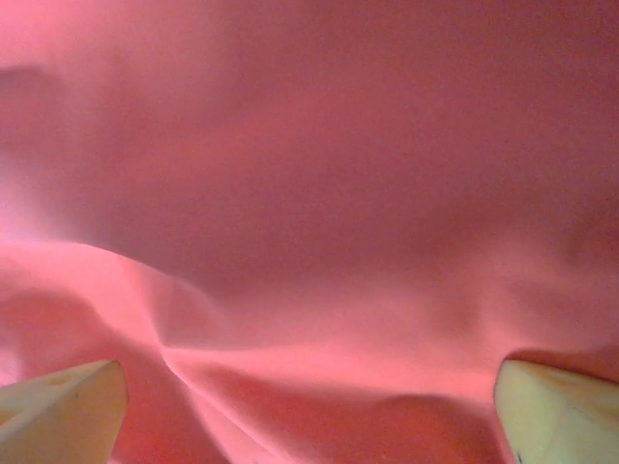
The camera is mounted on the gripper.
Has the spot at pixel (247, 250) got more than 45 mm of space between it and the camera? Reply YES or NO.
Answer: YES.
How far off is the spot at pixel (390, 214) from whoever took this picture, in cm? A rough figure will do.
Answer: 9 cm.
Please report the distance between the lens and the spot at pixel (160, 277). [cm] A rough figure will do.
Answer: 12 cm.
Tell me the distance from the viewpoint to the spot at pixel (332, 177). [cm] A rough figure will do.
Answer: 9 cm.
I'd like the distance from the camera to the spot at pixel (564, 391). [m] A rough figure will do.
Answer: 0.07 m.
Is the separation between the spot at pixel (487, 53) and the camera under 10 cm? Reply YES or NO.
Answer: YES.
